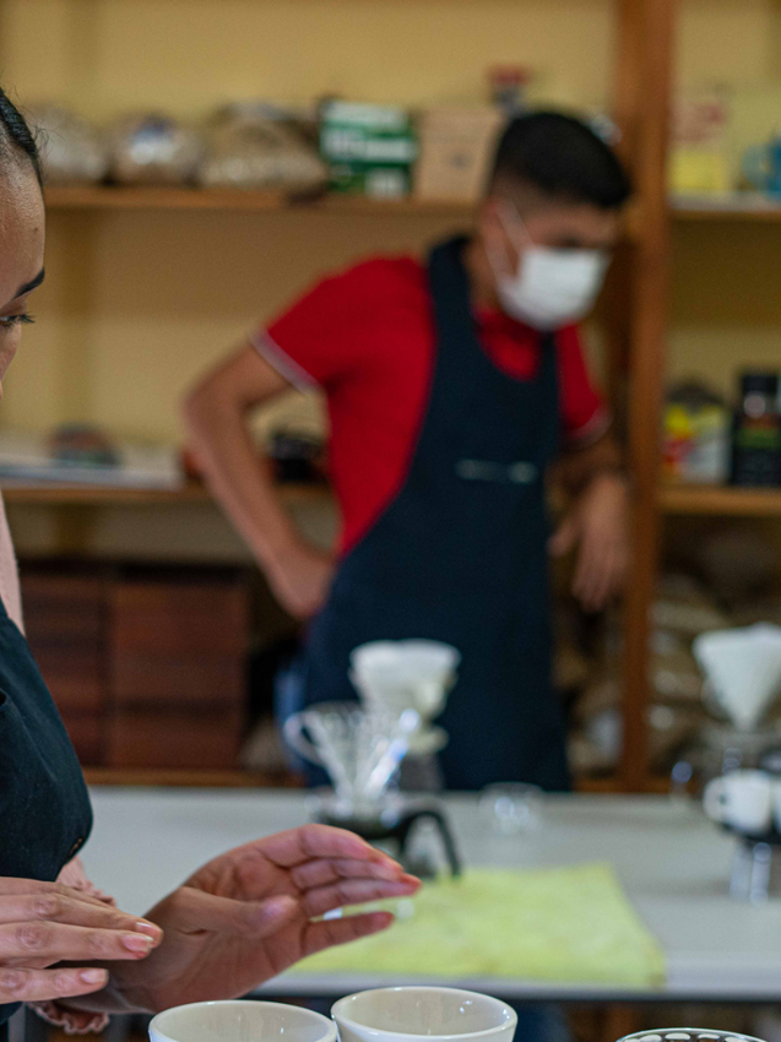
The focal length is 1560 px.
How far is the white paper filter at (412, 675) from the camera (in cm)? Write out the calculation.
Edges: (350, 677), (454, 677)
Actual size ≈ 14.7 cm
Size in pixels = 454 − 350 = 104 px
Distance from the camera = focal length × actual size / size in pixels = 1560 × 14.7 / 104 = 220.5 cm
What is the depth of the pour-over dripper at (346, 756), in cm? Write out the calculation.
Edges: (283, 726), (418, 726)
Actual size ≈ 17.0 cm
Size in pixels = 418 − 283 = 135 px
Distance from the camera = focal length × actual size / size in pixels = 1560 × 17.0 / 135 = 196.4 cm
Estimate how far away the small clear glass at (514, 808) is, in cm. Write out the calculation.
Edges: (479, 805), (541, 805)
Actual size ≈ 9.0 cm
Size in pixels = 541 − 479 = 62 px
Distance from the camera = focal length × actual size / size in pixels = 1560 × 9.0 / 62 = 226.5 cm
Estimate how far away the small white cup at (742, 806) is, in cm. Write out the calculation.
Edges: (702, 802), (772, 802)
Actual size ≈ 8.8 cm
Size in pixels = 772 − 702 = 70 px
Distance from the camera = focal length × actual size / size in pixels = 1560 × 8.8 / 70 = 196.1 cm
